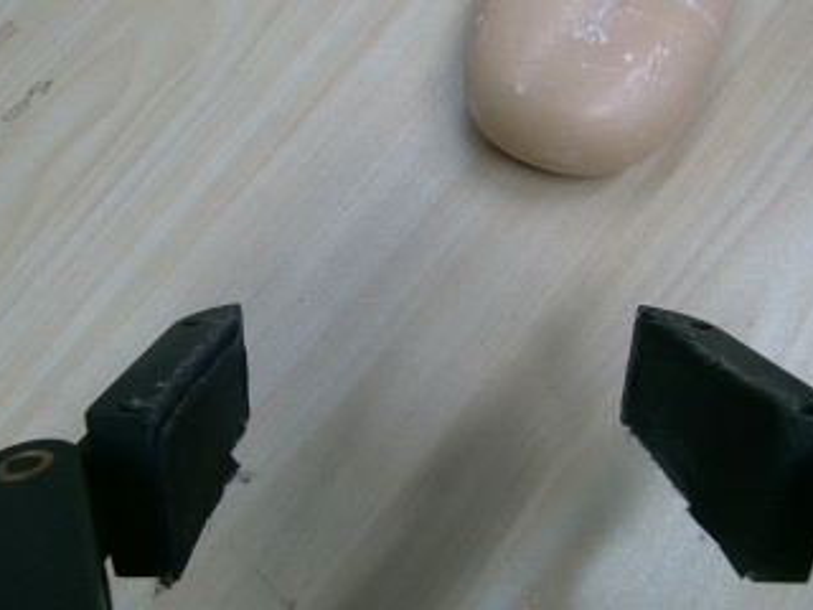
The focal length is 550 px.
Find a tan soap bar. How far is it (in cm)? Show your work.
Location: (585, 69)
Endpoints: (466, 87), (699, 87)
Apparent size = 699 - 466 = 233 px
Real size ~ 5.2 cm
Distance from the camera = focal length * real size / apparent size = 550 * 5.2 / 233 = 12.3 cm
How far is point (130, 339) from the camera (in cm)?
14.5
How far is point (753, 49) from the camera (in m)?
0.143
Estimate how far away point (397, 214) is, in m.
0.144
